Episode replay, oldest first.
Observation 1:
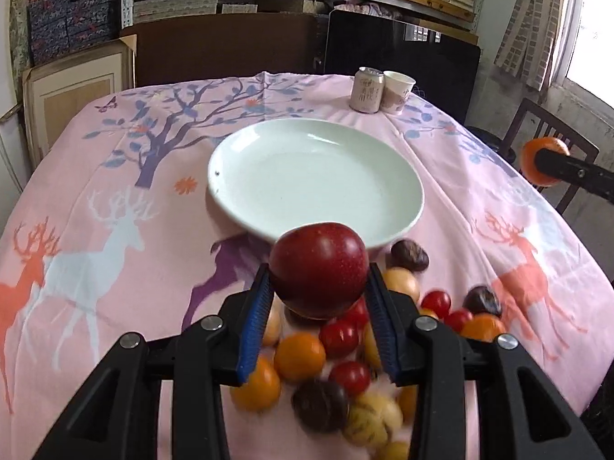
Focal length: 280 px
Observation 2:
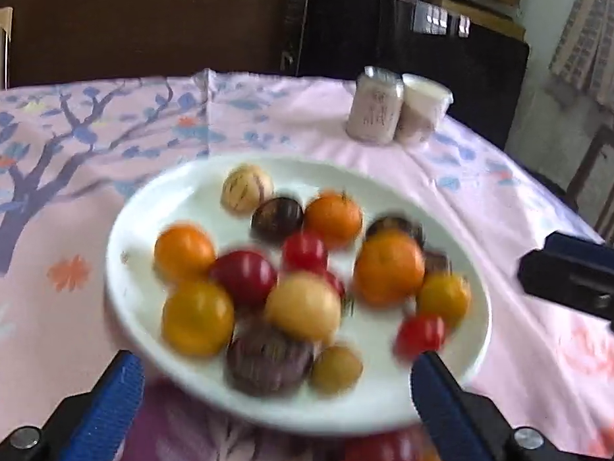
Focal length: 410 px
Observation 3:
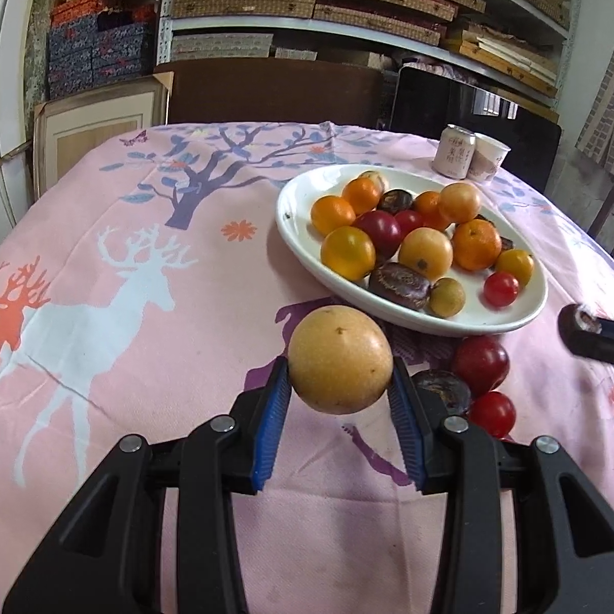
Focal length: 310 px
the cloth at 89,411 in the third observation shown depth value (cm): 12.0
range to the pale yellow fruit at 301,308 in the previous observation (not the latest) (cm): 21.4
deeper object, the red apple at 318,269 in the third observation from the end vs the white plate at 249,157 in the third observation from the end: white plate
